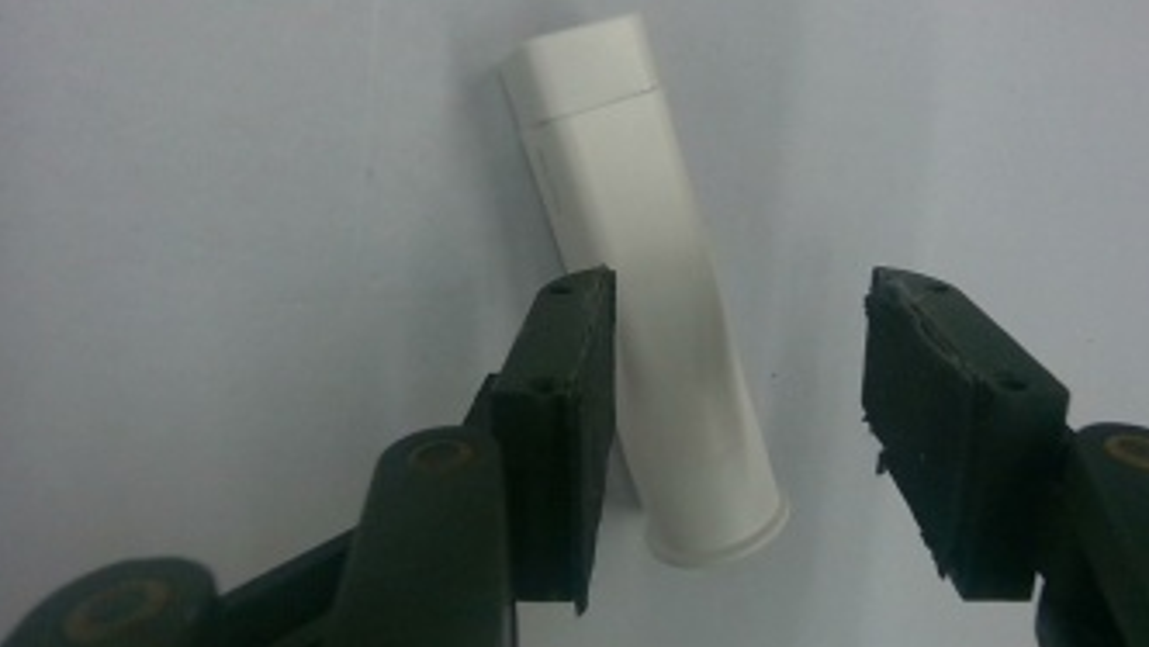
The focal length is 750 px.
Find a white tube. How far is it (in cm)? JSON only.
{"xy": [579, 81], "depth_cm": 10.7}
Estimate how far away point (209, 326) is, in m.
0.111
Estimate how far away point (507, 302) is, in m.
0.128
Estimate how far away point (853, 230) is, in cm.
15.6
